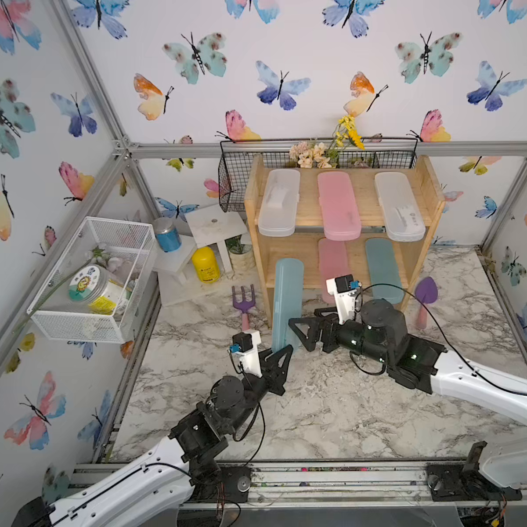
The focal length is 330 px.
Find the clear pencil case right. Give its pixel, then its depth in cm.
(402, 216), 67.1 cm
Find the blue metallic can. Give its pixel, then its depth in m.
(167, 236), 0.974 m
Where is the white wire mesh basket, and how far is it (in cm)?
(98, 292), 63.7 cm
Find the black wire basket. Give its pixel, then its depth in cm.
(234, 157), 95.4 cm
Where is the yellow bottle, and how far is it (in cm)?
(208, 270), 106.0 cm
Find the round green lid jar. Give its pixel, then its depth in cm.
(92, 284), 64.0 cm
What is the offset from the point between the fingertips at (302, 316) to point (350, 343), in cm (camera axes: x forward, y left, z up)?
-8.8, -9.3, -4.1
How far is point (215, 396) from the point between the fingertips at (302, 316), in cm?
24.1
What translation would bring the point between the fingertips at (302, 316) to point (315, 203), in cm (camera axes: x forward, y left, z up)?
0.0, -2.8, 24.3
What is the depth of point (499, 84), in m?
0.853
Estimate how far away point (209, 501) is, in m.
0.730
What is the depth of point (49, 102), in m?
0.731
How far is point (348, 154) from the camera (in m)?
0.955
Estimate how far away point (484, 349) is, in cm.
97.4
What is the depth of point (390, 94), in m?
0.866
